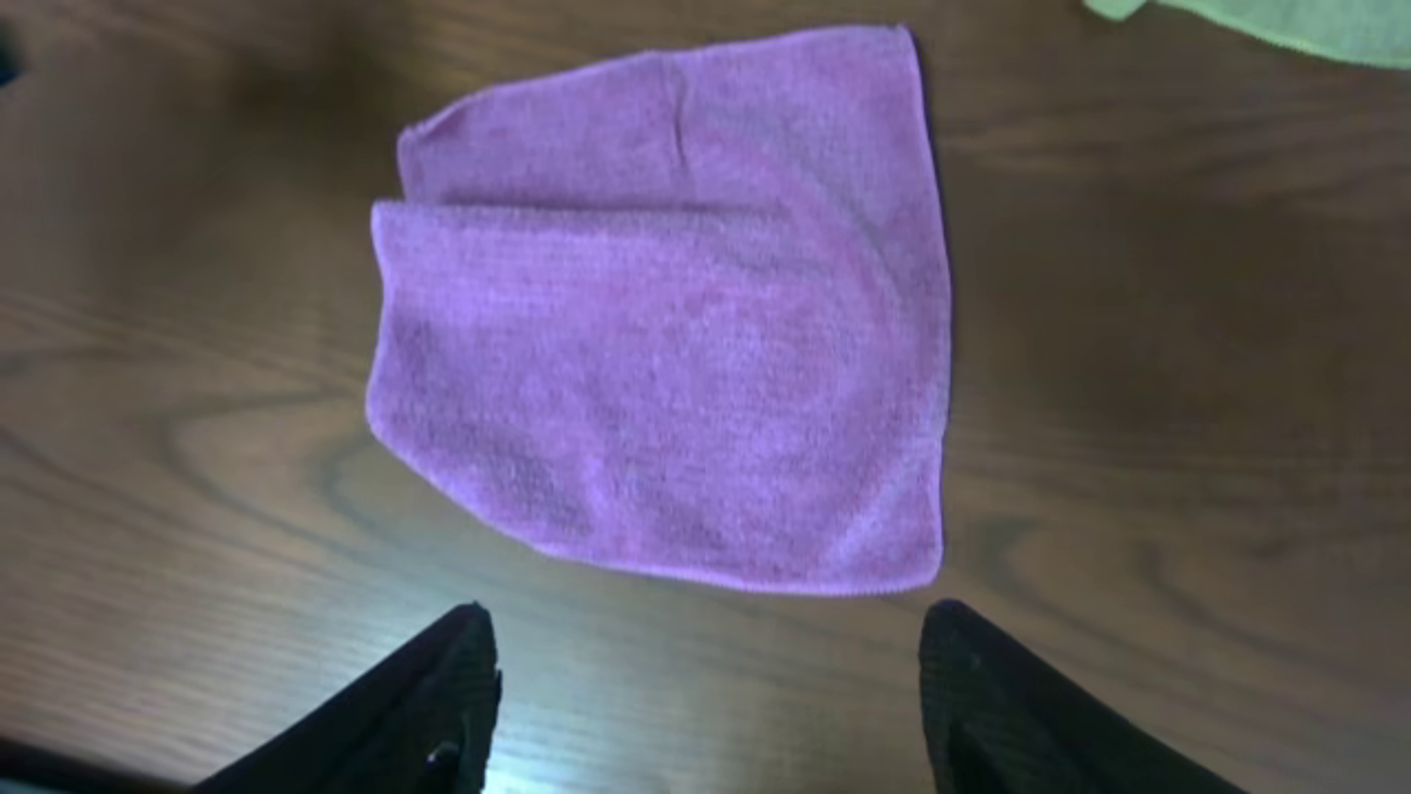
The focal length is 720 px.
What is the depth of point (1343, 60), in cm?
37.0
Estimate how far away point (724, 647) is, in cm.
33.8
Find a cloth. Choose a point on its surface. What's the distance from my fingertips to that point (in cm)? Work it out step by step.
Where the fingertips would meet: at (697, 656), depth ≈ 9.5 cm
Cloth: at (658, 387), depth ≈ 36.4 cm
Forward = object depth − fingertip depth = 36.4 − 9.5 = 26.9 cm
Right of the fingertips ≈ -2.0 cm
Down from the fingertips ≈ -3.8 cm
Straight-line distance = √(forward² + right² + down²) = √(26.9² + (-2.0)² + (-3.8)²) = 27.2 cm
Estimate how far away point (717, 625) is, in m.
0.34
